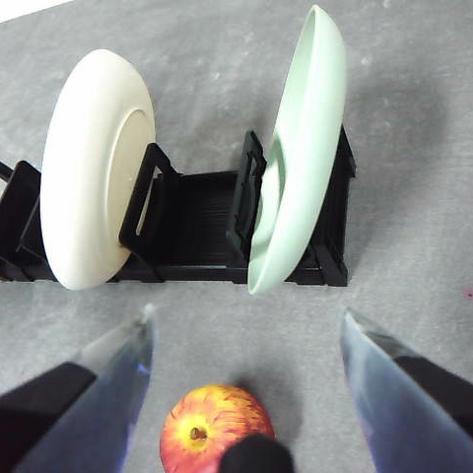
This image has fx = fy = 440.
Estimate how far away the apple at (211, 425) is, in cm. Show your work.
Physical size ~ 7.1 cm
Opposite edges: (160, 456), (256, 400)
Size in pixels = sqrt((256 - 160)**2 + (456 - 400)**2) = 111 px
Distance from the camera = focal length * physical size / size in pixels = 440 * 7.1 / 111 = 28.1 cm
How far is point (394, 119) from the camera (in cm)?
41.5
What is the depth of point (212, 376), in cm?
36.6
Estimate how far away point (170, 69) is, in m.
0.59
